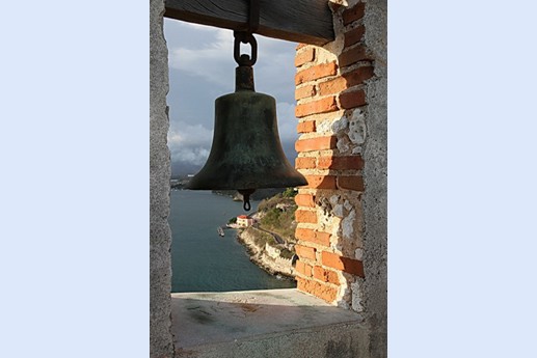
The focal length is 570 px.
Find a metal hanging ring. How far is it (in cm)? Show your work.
Position in the image: (238, 49)
Opposite edges: (241, 31), (247, 65)
Span in pixels = √((247 − 241)² + (65 − 31)²) = 35 px
Actual span ≈ 12.6 cm
Depth = focal length × actual span ÷ span in pixels = 570 × 12.6 ÷ 35 = 205.2 cm
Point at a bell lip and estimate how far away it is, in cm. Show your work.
Position in the image: (245, 187)
Opposite edges: (185, 187), (306, 183)
Span in pixels = √((306 − 185)² + (187 − 183)²) = 121 px
Actual span ≈ 42.5 cm
Depth = focal length × actual span ÷ span in pixels = 570 × 42.5 ÷ 121 = 200.2 cm
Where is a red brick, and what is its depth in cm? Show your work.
Position in the image: (341, 163)
Opposite edges: (317, 163), (363, 162)
Span in pixels = √((363 − 317)² + (163 − 162)²) = 46 px
Actual span ≈ 18.2 cm
Depth = focal length × actual span ÷ span in pixels = 570 × 18.2 ÷ 46 = 225.5 cm
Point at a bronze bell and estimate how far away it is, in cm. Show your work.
Position in the image: (246, 144)
Opposite edges: (245, 65), (246, 209)
Span in pixels = √((246 − 245)² + (209 − 65)²) = 144 px
Actual span ≈ 50.4 cm
Depth = focal length × actual span ÷ span in pixels = 570 × 50.4 ÷ 144 = 199.5 cm
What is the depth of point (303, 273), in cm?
250.0
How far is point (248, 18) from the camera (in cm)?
207.4
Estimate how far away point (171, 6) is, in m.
1.941
